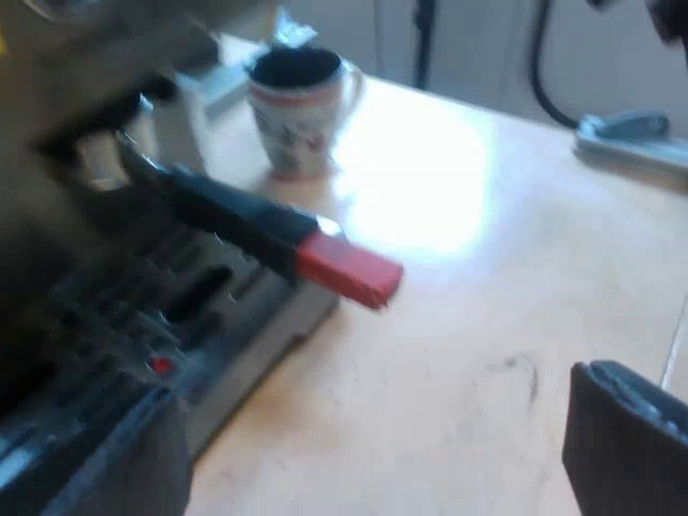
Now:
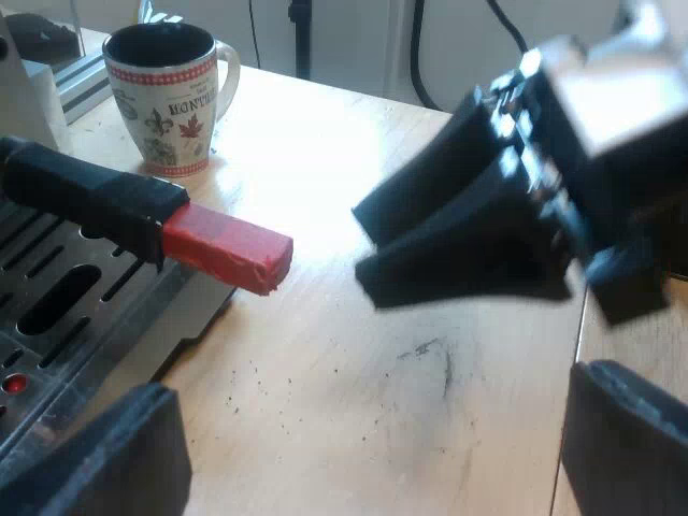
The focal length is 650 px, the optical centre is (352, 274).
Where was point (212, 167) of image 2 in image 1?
[329, 173]
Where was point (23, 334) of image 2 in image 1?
[166, 322]
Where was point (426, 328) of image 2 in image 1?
[515, 342]
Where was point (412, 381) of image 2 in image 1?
[497, 391]
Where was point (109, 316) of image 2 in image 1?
[236, 312]
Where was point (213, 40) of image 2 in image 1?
[340, 61]
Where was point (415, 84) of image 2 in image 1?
[534, 86]
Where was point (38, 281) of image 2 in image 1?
[180, 276]
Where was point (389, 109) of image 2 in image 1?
[500, 124]
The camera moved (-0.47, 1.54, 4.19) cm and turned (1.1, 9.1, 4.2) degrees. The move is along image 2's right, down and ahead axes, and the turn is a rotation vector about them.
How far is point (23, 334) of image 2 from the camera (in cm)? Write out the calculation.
Match in image 1: (166, 322)
Lens distortion: small
Without the rotation = (166, 322) rotated by (-1.1, -9.1, -4.2) degrees = (52, 356)
Shift in x = 52 - 23 = 29 px
Pixels from centre = 52 - 352 = -300 px
Depth = (focal length * move right - pixels from centre * move ahead) / shift = (650 * (-0.47) - (-300) * 4.19) / 29 = (-305.5 - (-1257)) / 29 = 951.5 / 29 = 32.8 cm
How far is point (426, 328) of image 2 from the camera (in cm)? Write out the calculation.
Match in image 1: (515, 342)
Lens distortion: small
Without the rotation = (515, 342) rotated by (-1.1, -9.1, -4.2) degrees = (414, 345)
Shift in y = 345 - 328 = 17 px
Pixels from centre = 345 - 274 = 71 px
Depth = (focal length * move down - pixels from centre * move ahead) / shift = (650 * 1.54 - 71 * 4.19) / 17 = (1001 - 297.49) / 17 = 703.51 / 17 = 41.4 cm
